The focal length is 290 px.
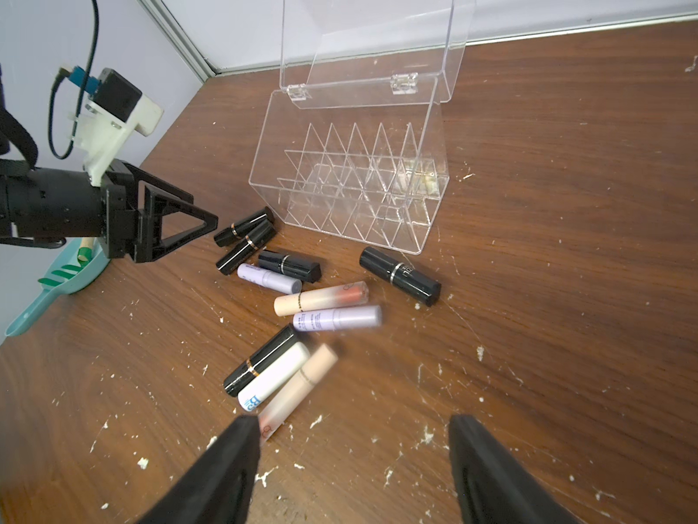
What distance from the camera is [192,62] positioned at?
0.673 meters

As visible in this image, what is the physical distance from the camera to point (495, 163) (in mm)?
295

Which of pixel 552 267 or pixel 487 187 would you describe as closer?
pixel 552 267

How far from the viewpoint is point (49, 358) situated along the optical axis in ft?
1.399

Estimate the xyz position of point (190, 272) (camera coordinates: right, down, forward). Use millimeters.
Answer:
(-219, 13, 397)

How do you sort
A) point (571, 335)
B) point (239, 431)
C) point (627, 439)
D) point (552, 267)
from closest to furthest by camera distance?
point (239, 431) < point (627, 439) < point (571, 335) < point (552, 267)

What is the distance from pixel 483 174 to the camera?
29.4 centimetres

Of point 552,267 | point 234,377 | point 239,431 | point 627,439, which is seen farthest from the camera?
point 234,377

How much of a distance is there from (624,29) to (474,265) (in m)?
0.302

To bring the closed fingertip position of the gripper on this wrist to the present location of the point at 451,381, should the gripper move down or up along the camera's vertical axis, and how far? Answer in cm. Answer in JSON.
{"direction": "down", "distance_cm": 3.3}

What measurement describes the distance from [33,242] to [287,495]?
0.976 ft

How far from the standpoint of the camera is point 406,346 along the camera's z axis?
0.809 ft

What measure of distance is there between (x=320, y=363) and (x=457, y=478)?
0.570 feet

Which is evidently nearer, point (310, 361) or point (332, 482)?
point (332, 482)

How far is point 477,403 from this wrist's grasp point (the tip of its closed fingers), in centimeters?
15.4

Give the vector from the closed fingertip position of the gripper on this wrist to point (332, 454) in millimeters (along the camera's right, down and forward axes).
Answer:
(-11, 90, 133)

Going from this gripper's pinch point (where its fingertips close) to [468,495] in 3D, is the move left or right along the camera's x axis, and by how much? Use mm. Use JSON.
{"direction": "right", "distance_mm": 36}

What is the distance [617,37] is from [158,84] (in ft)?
2.636

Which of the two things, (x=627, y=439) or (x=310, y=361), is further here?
(x=310, y=361)

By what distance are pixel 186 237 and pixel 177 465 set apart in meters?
0.215

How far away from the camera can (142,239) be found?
0.920 feet

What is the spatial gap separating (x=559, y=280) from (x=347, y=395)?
0.611 feet

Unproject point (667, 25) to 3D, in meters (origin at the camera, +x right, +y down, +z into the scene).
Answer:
(0.319, -0.221, 0.300)

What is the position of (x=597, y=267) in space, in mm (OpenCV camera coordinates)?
(184, 4, 223)

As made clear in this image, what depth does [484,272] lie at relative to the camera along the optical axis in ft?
0.824

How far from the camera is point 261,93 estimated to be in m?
0.572

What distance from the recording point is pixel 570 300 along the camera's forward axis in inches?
8.64
